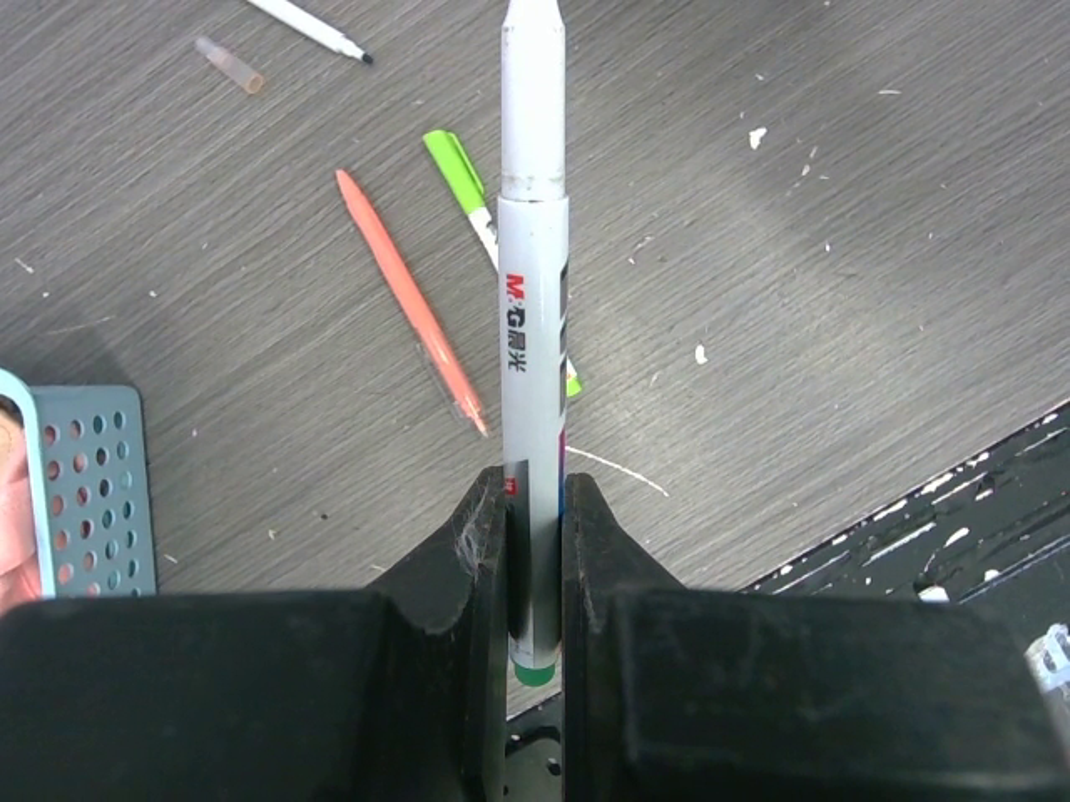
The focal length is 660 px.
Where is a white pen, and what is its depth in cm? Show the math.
Position in the image: (532, 201)
Endpoints: (500, 342), (565, 342)
Apparent span = 565 - 500 = 65 px
Actual span ≈ 1.0 cm
Distance from the camera = focal length * actual span / apparent span = 660 * 1.0 / 65 = 10.2 cm
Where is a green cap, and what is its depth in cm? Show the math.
Position in the image: (443, 146)
Endpoints: (436, 130), (476, 207)
Apparent span = sqrt((476 - 436)^2 + (207 - 130)^2) = 87 px
Actual span ≈ 4.0 cm
Distance from the camera = focal length * actual span / apparent span = 660 * 4.0 / 87 = 30.3 cm
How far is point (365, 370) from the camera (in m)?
0.329
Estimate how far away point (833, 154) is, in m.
0.310
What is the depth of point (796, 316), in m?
0.320
